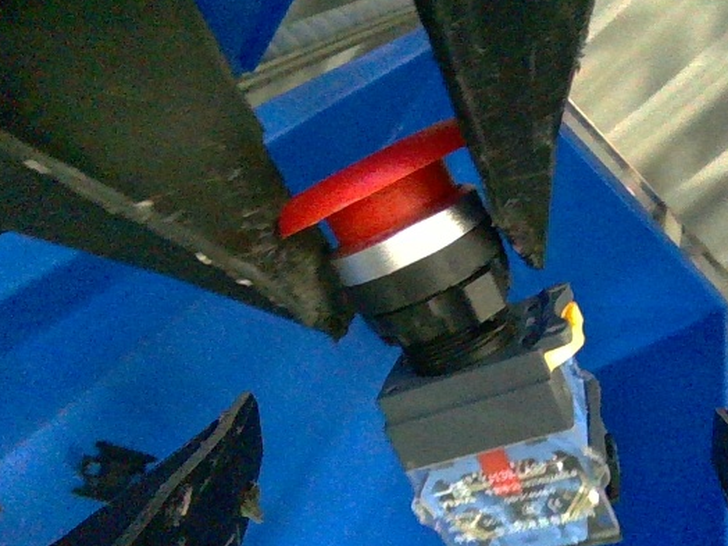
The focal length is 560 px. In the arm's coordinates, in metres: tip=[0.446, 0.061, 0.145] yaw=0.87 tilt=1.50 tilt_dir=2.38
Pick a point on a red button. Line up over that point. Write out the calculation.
Red button: at (466, 373)
Going straight down, the gripper lands at: (481, 421)
Offset right in the image ≈ -0.012 m
Offset up in the image ≈ -0.002 m
Image right, in the arm's axes = (cos(yaw), sin(yaw)) = (cos(0.87), sin(0.87)) = (0.645, 0.764)
Image up, in the arm's axes = (-sin(yaw), cos(yaw)) = (-0.764, 0.645)
Move = offset right × image right + offset up × image up = -0.012 × (0.645, 0.764) + (-0.002) × (-0.764, 0.645) = (-0.006, -0.010) m
Target = tip + move = (0.446, 0.061) + (-0.006, -0.010) = (0.440, 0.051) m
Distance to move = √((-0.006)² + (-0.010)²) = 0.012 m
Lined up before moving (within 0.02 m)? 0.012 < 0.02, so yes
